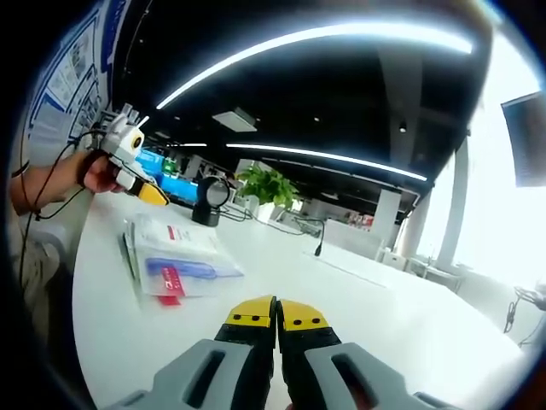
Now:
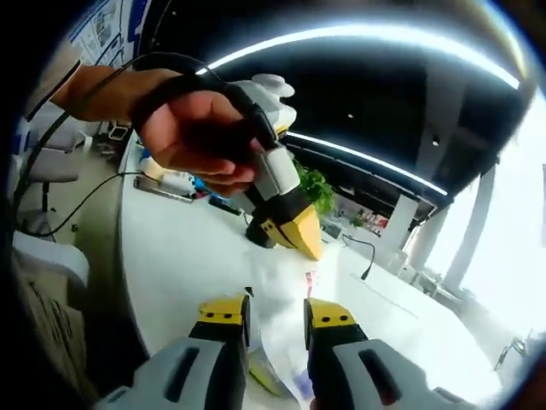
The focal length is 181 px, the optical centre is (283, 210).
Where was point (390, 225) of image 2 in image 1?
[376, 222]
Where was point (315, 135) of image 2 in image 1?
[288, 145]
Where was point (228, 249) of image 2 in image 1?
[168, 221]
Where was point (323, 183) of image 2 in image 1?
[280, 178]
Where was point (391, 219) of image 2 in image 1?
[375, 215]
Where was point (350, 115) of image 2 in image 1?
[316, 119]
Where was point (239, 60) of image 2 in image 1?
[206, 81]
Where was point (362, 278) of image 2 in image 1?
[315, 254]
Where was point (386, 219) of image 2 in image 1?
[373, 217]
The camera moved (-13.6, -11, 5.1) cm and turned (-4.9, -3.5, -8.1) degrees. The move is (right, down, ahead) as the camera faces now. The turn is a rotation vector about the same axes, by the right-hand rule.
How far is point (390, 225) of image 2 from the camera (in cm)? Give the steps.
Same point in image 1: (376, 222)
Lens distortion: too large to triangulate
Depth ≈ 444.5 cm
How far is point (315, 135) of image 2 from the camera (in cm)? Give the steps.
Same point in image 1: (288, 145)
Lens distortion: too large to triangulate
Depth ≈ 415.8 cm
